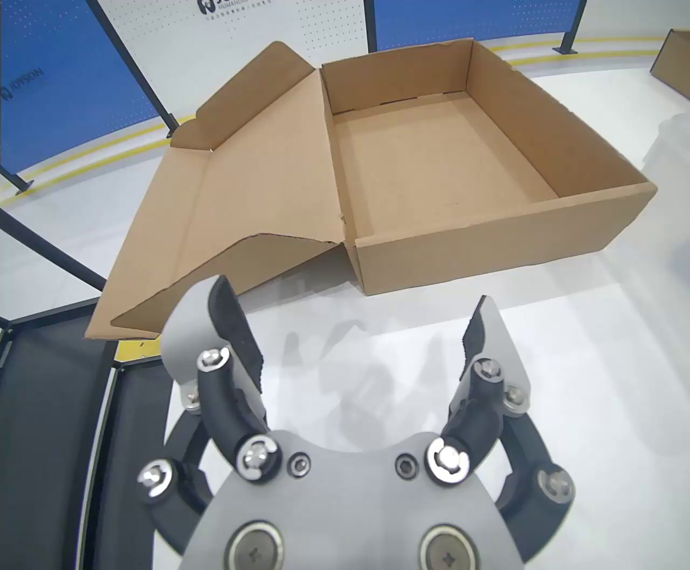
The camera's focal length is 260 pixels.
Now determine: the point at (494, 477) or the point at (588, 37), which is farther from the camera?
point at (588, 37)
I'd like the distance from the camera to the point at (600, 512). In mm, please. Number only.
127
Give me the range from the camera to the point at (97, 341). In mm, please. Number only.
466
